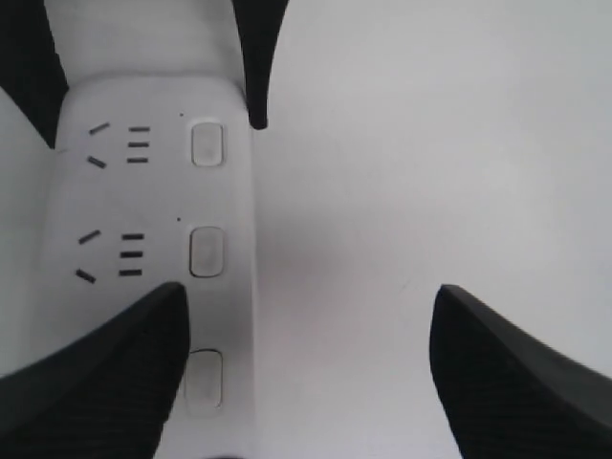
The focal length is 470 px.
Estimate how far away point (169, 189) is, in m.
0.167
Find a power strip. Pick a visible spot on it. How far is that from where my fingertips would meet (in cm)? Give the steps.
Where the fingertips would meet: pixel (310, 339), depth ≈ 12.0 cm
Power strip: pixel (151, 196), depth ≈ 16.6 cm
Ahead = object depth - fingertip depth = 16.6 - 12.0 = 4.6 cm
Right of the fingertips ≈ -5.5 cm
Down from the fingertips ≈ -3.8 cm
Total distance = sqrt(ahead^2 + right^2 + down^2) = sqrt(4.6^2 + (-5.5)^2 + (-3.8)^2) = 8.1 cm
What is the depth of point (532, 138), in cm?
21.6
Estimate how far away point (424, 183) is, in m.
0.206
